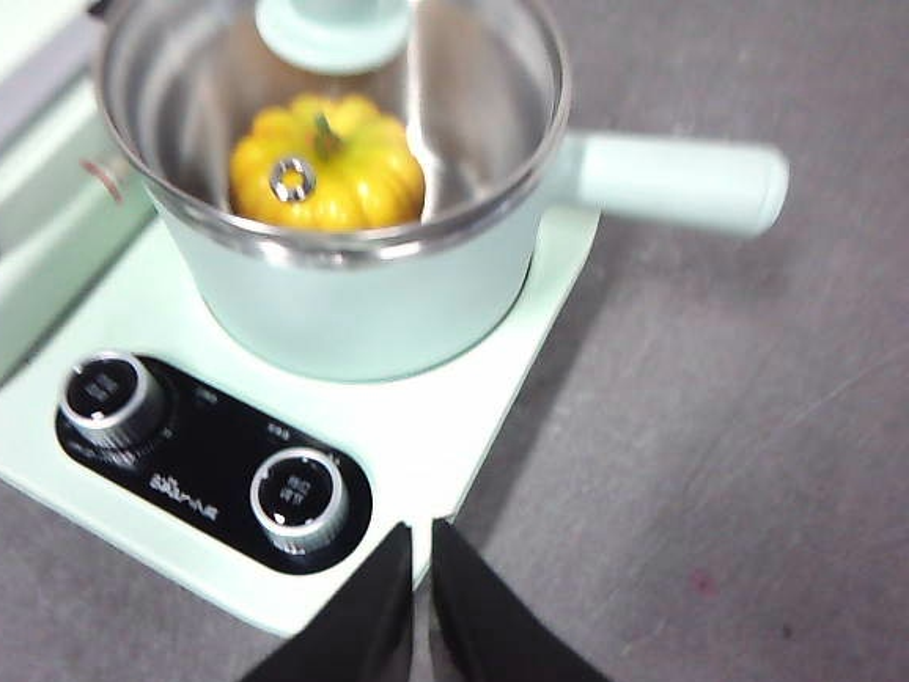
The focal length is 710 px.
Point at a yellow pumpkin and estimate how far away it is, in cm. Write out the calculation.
Position in the image: (320, 164)
Edge pixels: (230, 162), (417, 162)
Size in pixels = 417 - 230 = 187 px
Physical size: about 7.4 cm
Depth = focal length * physical size / size in pixels = 710 * 7.4 / 187 = 28.1 cm
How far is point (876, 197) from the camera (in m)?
0.410
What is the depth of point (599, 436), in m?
0.341
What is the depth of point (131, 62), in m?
0.244
